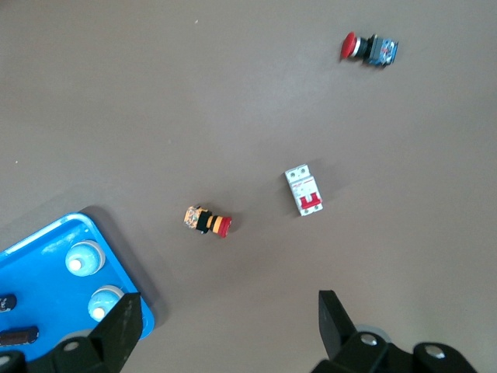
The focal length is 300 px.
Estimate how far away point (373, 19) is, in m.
0.481
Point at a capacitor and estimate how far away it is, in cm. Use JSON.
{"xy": [17, 336], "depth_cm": 55.5}
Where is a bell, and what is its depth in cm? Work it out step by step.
Position in the image: (84, 259)
Edges: (80, 241), (89, 275)
Span in the image = sqrt((89 - 80)**2 + (275 - 241)**2) = 35 px
Actual span ~ 6.2 cm
Distance from the camera = focal length * actual span / span in the image = 300 * 6.2 / 35 = 53.1 cm
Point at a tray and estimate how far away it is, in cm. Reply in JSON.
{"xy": [117, 265], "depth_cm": 52.9}
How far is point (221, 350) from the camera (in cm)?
58.5
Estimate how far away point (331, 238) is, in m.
0.541
